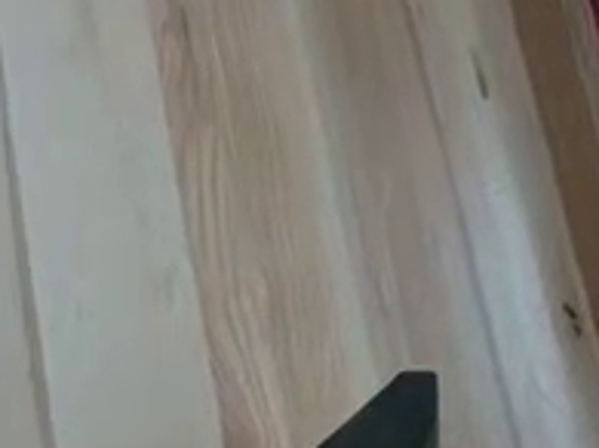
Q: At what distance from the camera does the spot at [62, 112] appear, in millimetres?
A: Estimated at 303 millimetres.
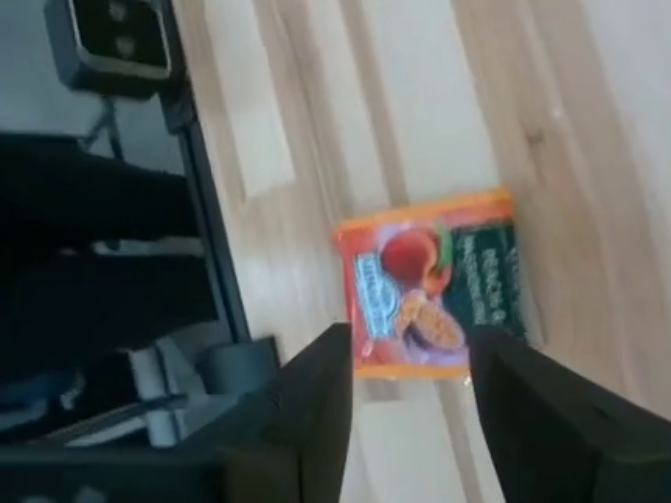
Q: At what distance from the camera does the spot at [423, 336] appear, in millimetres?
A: Estimated at 185 millimetres.
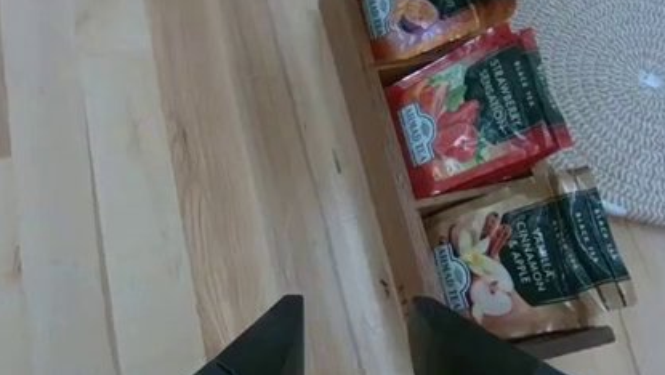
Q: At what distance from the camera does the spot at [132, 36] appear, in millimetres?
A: Estimated at 322 millimetres.
